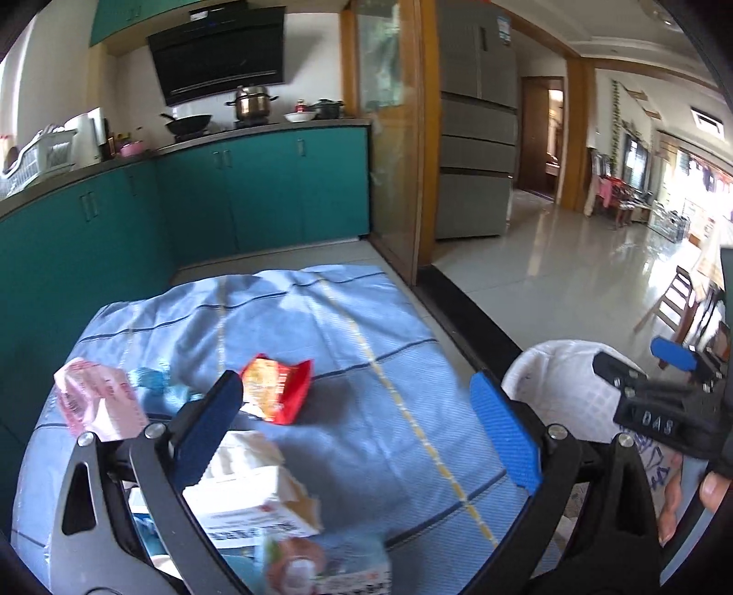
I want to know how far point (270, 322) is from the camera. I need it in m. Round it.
0.34 m
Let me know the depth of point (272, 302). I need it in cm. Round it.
37 cm
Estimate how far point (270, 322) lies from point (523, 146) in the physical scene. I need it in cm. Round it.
489 cm
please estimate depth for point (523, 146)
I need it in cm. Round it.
350 cm
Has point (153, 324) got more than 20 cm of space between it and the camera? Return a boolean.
True
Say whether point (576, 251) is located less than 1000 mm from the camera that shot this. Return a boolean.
False
